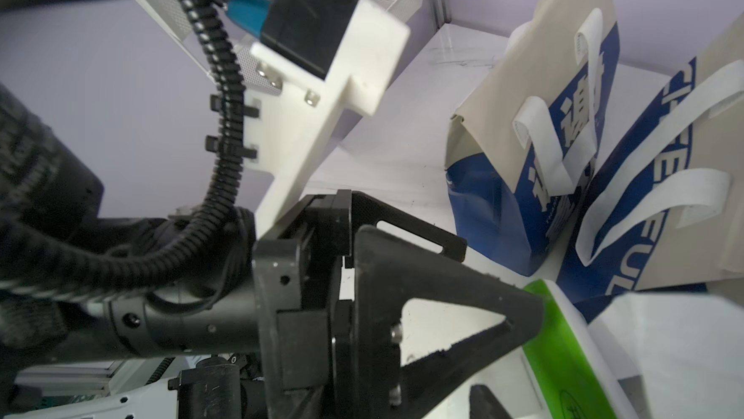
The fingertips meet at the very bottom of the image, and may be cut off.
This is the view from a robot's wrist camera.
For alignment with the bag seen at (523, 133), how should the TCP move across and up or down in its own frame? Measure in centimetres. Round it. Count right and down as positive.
[+10, -6]
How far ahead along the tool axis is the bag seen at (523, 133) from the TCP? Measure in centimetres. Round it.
18
